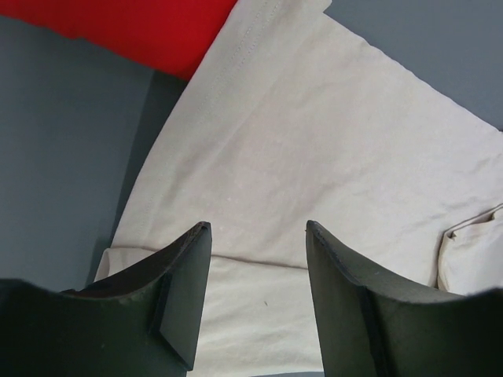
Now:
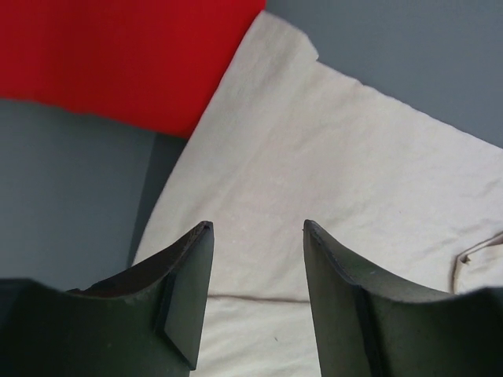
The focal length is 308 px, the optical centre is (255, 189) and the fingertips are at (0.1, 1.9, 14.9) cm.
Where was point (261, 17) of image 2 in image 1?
out of view
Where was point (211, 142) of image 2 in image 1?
[213, 85]
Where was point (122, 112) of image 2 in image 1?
[121, 41]
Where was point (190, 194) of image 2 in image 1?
[188, 142]
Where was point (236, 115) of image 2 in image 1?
[242, 56]
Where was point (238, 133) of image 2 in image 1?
[242, 78]
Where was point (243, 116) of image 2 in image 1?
[249, 59]
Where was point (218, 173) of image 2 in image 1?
[219, 122]
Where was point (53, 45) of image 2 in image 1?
out of view
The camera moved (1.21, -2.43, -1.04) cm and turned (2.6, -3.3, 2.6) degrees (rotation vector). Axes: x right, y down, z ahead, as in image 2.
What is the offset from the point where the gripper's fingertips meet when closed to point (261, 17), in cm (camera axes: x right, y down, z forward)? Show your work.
Same point in image 1: out of view, so can't triangulate
Depth ≈ 19.4 cm
Right of the camera ≈ 0.4 cm
Down from the camera ≈ -11.0 cm
From the fingertips = (right, down, depth) − fingertips = (0.4, -11.0, 19.4) − (0.1, 1.9, 14.9) = (0.3, -12.9, 4.5) cm
Between the fingers? no
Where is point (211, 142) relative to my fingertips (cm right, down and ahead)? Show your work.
Same point in image 1: (213, 85)
Lens distortion: small
With the camera's turn undone = (213, 85) rotated by (-2.6, 3.3, -2.6) degrees = (227, 103)
Shift in y = 103 − 142 = -39 px
Pixels from centre = 103 − 189 = -86 px
Depth = (focal length × move down − pixels from centre × move ahead) ÷ shift = (308 × (-2.43) − (-86) × (-1.04)) ÷ (-39) = (-748.44 − 89.44) ÷ (-39) = -837.88 ÷ (-39) = 21.5 cm
Right of the camera = (x − centre x) × depth ÷ focal length = (211 − 255) × 21.5 ÷ 308 = -3.1 cm
Down from the camera = (y − centre y) × depth ÷ focal length = (142 − 189) × 21.5 ÷ 308 = -3.3 cm
From the fingertips = (right, down, depth) − fingertips = (-3.1, -3.3, 21.5) − (0.1, 1.9, 14.9) = (-3.2, -5.2, 6.6) cm
Between the fingers? no
